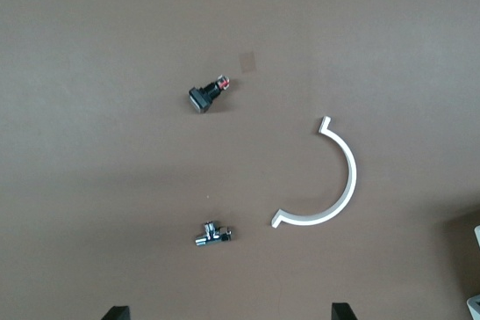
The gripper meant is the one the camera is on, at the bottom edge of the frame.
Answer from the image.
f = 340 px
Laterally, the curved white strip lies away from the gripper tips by 2.1 inches right.
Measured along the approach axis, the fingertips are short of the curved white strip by 15.3 inches.
